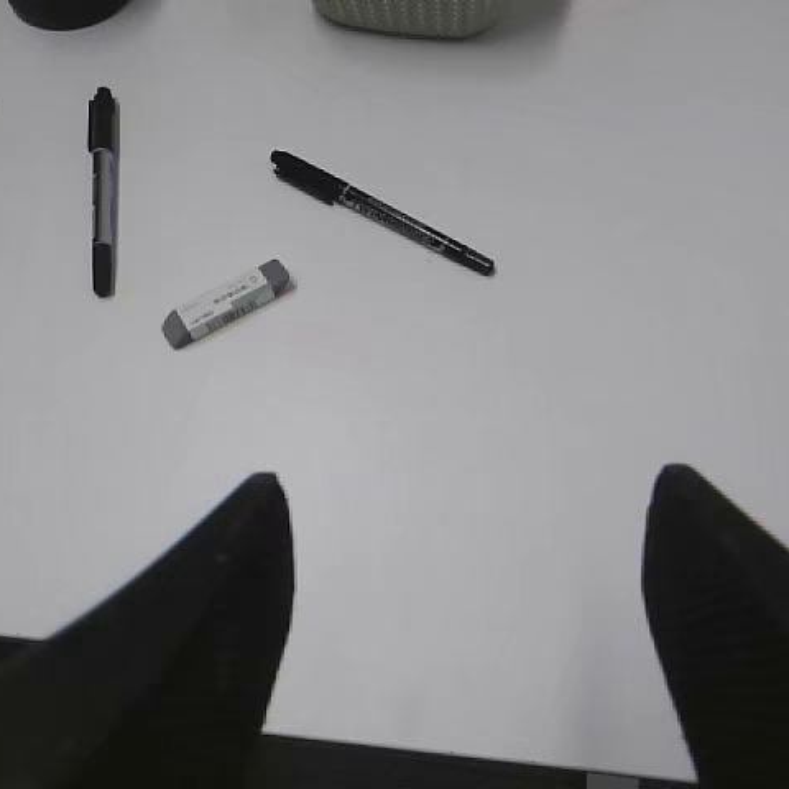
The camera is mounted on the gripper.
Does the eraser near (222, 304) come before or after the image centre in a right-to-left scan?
after
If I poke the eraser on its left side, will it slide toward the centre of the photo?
yes
